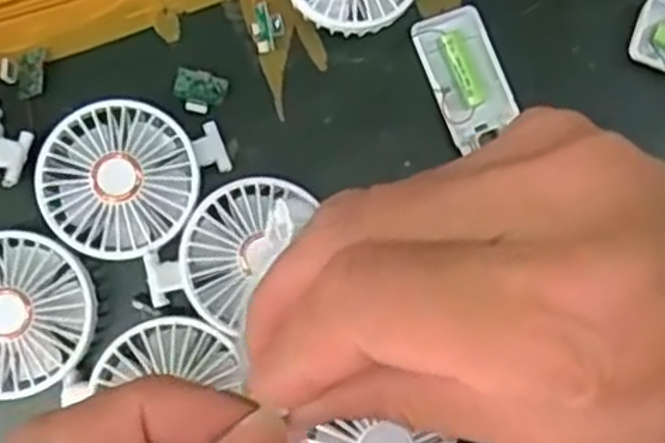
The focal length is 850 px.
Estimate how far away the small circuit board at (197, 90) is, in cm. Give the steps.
Opposite edges: (173, 83), (225, 97)
Physical span ≈ 3.2 cm
Span in pixels = √((225 − 173)² + (97 − 83)²) = 54 px
Distance from the camera = focal length × physical span / span in pixels = 850 × 3.2 / 54 = 50.4 cm
